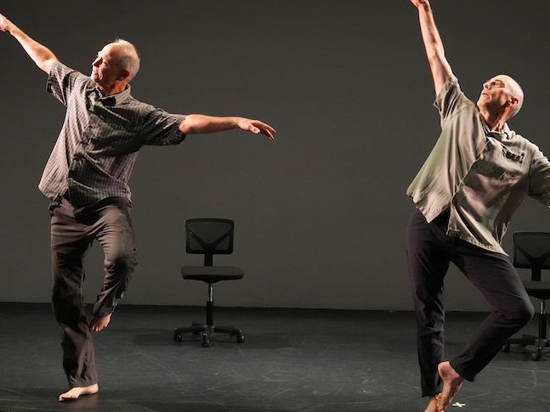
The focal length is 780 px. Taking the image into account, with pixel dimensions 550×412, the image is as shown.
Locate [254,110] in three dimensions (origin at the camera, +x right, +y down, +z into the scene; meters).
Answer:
(-0.18, -0.83, 6.80)

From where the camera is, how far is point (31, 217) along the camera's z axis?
6848 millimetres

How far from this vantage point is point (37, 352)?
488 cm

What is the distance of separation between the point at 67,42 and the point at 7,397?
3747 mm

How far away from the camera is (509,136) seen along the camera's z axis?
135 inches

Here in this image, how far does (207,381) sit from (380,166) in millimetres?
3113

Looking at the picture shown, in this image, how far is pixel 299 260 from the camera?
6834mm

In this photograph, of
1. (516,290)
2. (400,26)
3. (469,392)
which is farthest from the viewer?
(400,26)

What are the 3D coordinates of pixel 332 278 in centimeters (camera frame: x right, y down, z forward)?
(51, 63, 684)

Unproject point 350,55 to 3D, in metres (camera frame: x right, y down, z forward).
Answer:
(0.66, -1.31, 6.75)

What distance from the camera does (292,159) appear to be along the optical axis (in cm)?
680

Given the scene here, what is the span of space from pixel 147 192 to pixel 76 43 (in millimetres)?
1410

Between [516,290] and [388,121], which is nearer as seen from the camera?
[516,290]

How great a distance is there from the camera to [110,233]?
3506 millimetres

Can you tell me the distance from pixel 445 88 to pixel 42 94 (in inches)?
172

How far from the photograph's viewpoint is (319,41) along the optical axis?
6752 millimetres

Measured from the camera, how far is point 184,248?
22.4 ft

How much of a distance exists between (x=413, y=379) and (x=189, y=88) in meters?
3.45

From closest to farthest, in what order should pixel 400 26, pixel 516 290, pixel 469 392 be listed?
pixel 516 290 → pixel 469 392 → pixel 400 26

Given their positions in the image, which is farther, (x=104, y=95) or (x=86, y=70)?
(x=86, y=70)

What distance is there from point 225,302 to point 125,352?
6.48 feet

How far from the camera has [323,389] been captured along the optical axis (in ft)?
13.6
